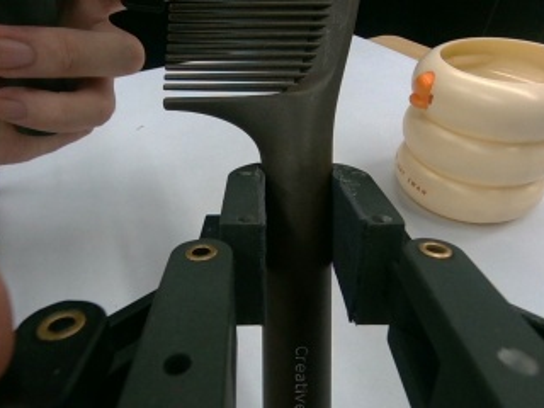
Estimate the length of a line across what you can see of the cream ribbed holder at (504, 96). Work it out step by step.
True size ≈ 12.8 cm
Opposite edges: (477, 222), (515, 39)
Size in pixels = sqrt((515 - 477)^2 + (222 - 39)^2) = 187 px
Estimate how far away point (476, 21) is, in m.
1.222
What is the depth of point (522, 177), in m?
0.225
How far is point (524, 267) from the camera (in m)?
0.229
